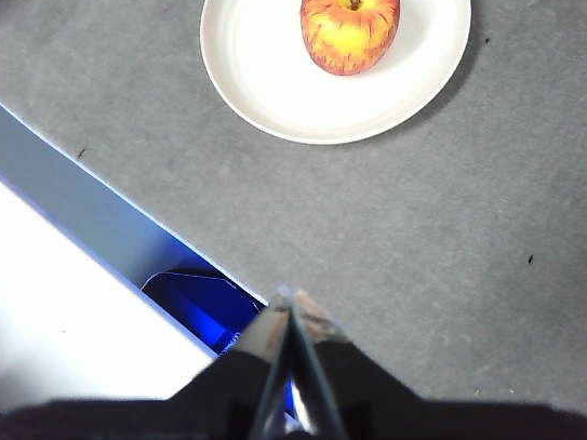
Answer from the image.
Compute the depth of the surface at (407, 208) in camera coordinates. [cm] It's roughly 35.1 centimeters from the lens.
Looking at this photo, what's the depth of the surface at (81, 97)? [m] The depth is 0.413 meters.
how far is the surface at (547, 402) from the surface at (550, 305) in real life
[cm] Around 6.1 centimeters, point to point.
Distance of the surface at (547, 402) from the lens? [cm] Estimated at 31.0 centimeters.
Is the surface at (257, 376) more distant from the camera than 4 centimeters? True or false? True
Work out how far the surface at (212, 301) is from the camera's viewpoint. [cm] Depth: 100.7 centimeters.
